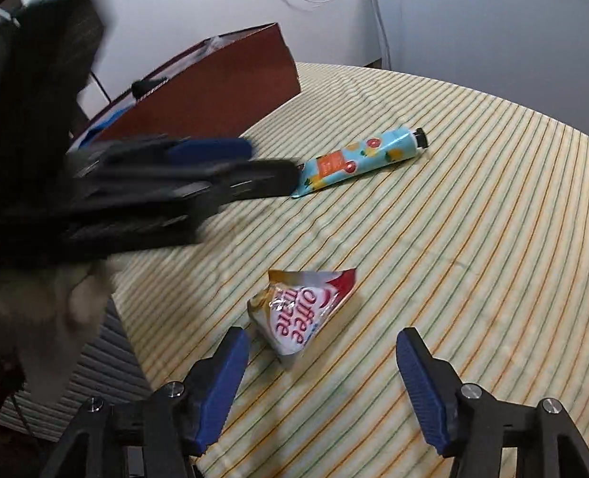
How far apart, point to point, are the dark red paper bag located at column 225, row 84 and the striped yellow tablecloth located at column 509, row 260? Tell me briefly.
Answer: Roughly 11.9 in.
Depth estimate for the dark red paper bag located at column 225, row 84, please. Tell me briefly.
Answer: It's about 10.9 in away.
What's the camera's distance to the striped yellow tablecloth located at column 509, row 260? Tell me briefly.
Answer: Approximately 5.6 in.
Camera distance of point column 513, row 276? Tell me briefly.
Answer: Close to 5.4 in.
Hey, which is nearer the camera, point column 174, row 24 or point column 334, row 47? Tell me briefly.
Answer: Point column 174, row 24, I think.
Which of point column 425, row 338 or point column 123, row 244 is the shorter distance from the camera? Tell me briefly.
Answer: Point column 123, row 244 sits closer.
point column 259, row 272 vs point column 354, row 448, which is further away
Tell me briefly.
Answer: I think point column 259, row 272.
